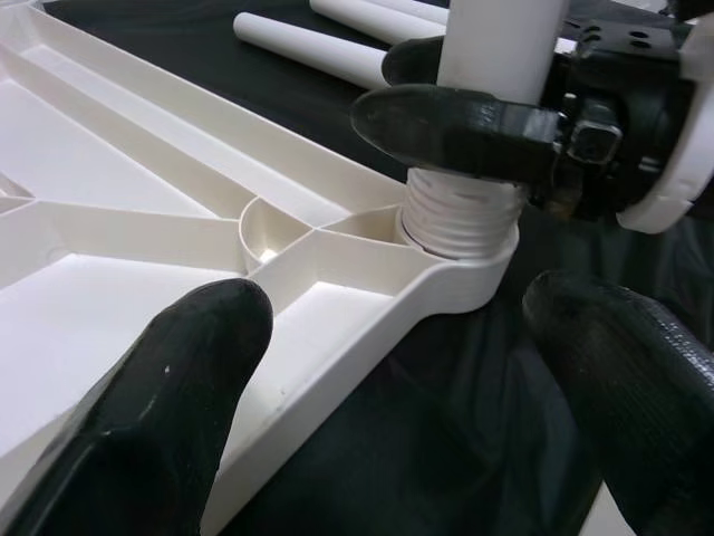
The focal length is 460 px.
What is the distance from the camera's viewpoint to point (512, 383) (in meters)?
0.176

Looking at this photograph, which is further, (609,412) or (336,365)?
(336,365)

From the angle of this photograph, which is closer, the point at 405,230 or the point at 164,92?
the point at 405,230

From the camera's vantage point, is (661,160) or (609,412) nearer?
(609,412)

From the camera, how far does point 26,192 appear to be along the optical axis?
8.91 inches

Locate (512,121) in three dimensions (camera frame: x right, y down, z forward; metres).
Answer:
(0.043, -0.041, 0.127)

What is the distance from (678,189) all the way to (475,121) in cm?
6.1

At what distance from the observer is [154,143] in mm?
250

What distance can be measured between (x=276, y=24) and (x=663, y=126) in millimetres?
378

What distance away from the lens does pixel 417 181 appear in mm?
176

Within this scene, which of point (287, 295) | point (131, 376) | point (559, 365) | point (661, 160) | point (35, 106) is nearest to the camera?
point (131, 376)

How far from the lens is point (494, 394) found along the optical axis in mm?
172

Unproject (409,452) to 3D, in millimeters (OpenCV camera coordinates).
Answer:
(17, 63, 154)

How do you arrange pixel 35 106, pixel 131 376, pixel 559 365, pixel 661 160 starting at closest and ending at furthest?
pixel 131 376 → pixel 559 365 → pixel 661 160 → pixel 35 106

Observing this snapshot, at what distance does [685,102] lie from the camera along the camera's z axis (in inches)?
4.84

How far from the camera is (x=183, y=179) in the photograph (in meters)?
0.239

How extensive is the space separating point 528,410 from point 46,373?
0.586 feet

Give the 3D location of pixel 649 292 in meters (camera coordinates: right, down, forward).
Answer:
(0.139, 0.012, 0.217)

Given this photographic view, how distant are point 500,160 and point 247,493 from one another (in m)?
0.124

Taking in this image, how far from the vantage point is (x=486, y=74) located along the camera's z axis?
13.8cm

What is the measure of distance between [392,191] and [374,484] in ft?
0.427

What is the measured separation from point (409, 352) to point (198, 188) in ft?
0.450

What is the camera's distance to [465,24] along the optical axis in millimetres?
135
